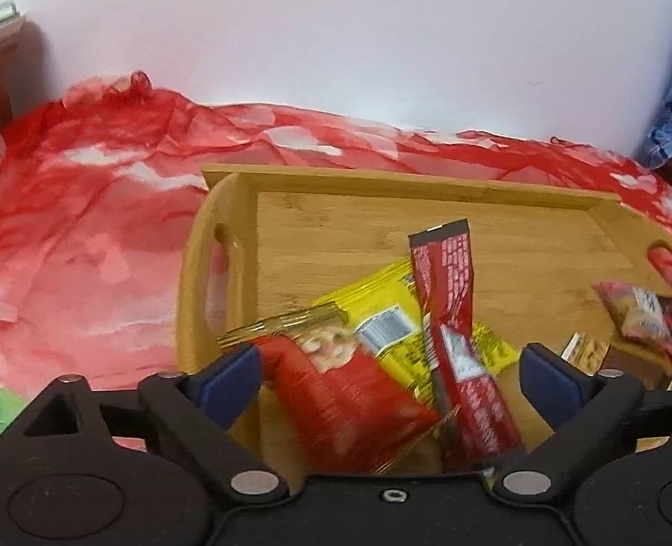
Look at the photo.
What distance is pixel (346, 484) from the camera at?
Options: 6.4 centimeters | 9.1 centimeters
6.4 centimeters
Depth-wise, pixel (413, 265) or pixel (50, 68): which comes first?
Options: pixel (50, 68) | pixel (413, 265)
pixel (413, 265)
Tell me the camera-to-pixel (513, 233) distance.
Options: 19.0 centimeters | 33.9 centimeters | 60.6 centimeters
33.9 centimeters
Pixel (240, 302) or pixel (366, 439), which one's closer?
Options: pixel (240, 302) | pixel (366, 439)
pixel (366, 439)
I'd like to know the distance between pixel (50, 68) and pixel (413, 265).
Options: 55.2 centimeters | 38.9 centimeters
55.2 centimeters
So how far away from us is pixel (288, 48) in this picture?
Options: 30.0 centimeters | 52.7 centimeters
52.7 centimeters
